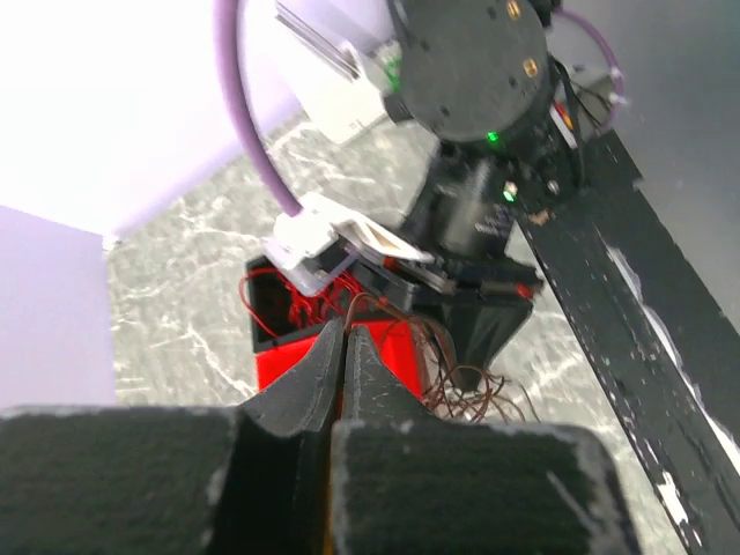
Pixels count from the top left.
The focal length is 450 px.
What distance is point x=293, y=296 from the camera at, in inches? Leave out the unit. 23.9
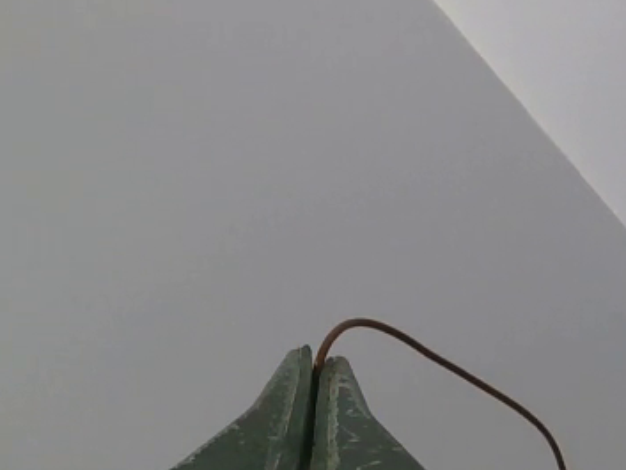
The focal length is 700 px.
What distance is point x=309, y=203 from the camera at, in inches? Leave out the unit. 25.5
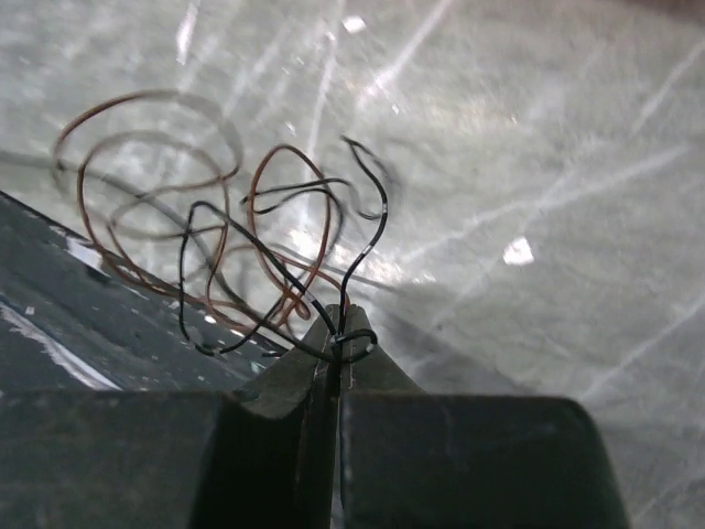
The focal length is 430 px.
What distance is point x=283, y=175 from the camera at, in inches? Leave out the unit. 7.2
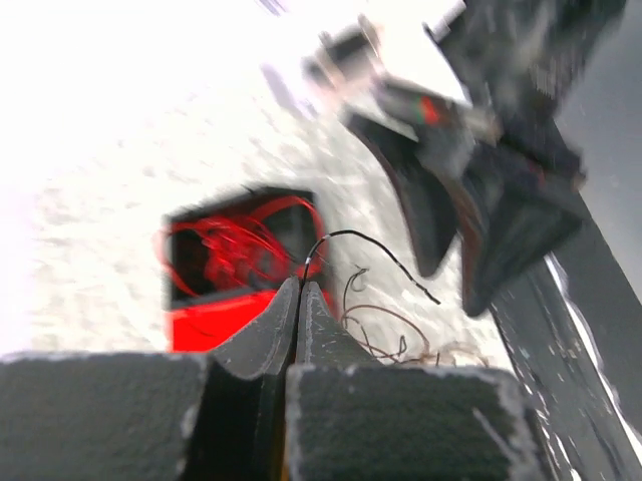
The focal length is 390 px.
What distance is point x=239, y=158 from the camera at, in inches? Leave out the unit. 22.3
